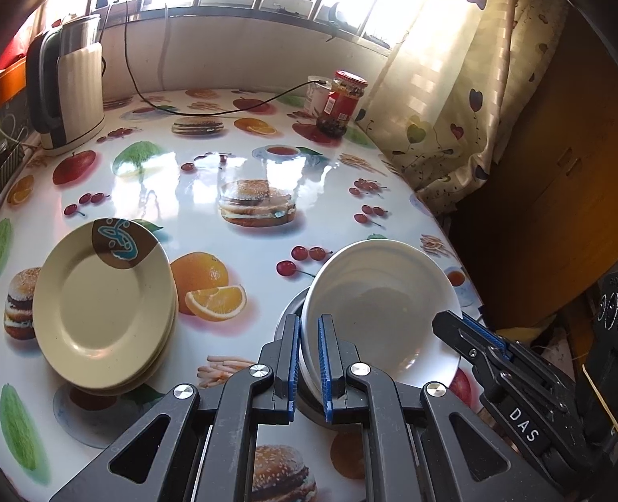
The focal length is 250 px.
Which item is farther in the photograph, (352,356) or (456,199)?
(456,199)

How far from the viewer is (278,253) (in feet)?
0.83

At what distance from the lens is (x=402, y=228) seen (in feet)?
1.15

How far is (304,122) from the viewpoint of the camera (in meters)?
0.47

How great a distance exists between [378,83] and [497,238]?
741 millimetres

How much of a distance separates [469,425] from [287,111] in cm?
57.6

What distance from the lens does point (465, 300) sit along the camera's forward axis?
308 millimetres

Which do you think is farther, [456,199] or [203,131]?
[456,199]

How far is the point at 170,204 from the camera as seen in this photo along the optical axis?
0.25m

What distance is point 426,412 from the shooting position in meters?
0.06

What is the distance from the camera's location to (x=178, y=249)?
21.9 cm

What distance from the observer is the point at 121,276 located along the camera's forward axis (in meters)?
0.16

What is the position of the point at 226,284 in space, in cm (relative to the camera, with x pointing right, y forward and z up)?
(-7.6, 21.6, -3.1)

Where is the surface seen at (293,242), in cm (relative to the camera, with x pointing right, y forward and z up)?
(-1.7, 27.0, 1.0)

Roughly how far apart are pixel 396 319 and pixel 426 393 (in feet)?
0.33

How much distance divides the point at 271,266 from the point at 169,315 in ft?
0.38

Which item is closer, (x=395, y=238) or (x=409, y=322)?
(x=409, y=322)
